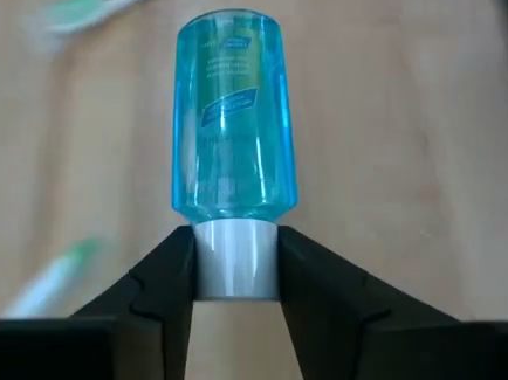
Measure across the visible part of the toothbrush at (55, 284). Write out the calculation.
Physical span: about 1.7 cm
Edge pixels: (41, 271), (67, 295)
Span in pixels = sqrt((67 - 41)^2 + (295 - 271)^2) = 35 px
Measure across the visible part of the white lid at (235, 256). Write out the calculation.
Physical span: about 1.9 cm
Edge pixels: (235, 218), (237, 298)
Span in pixels = sqrt((237 - 235)^2 + (298 - 218)^2) = 80 px
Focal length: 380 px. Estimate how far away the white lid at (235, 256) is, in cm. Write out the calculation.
Distance = focal length * physical span / span in pixels = 380 * 1.9 / 80 = 9.0 cm
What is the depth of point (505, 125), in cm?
16.5
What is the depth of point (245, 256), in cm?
9.3
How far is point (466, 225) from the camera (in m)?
0.153
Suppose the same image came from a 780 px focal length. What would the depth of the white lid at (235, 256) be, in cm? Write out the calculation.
Distance = focal length * physical span / span in pixels = 780 * 1.9 / 80 = 18.5 cm
